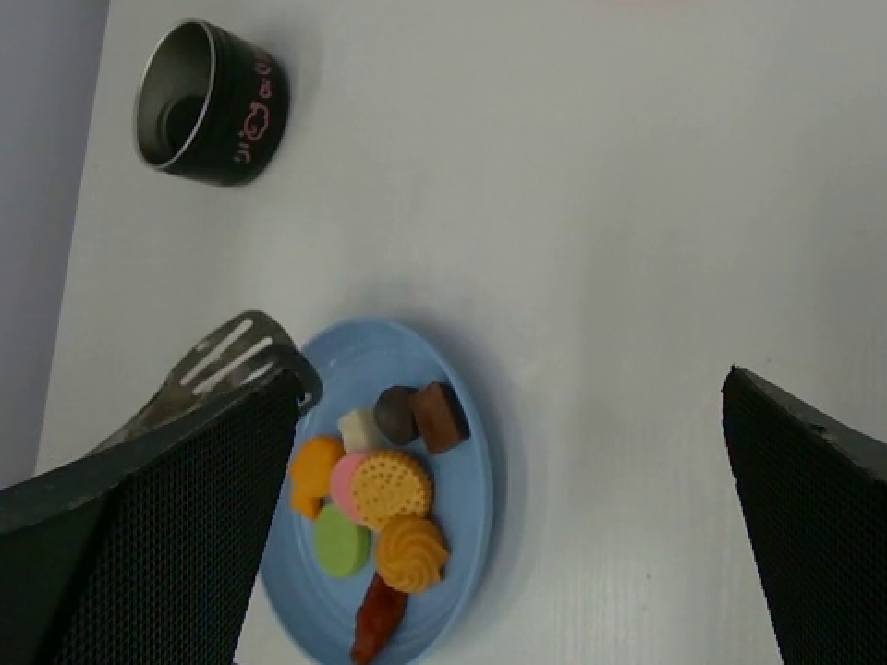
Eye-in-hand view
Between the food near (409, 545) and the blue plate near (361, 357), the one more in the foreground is the food.
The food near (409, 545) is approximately 4.0 cm in width.
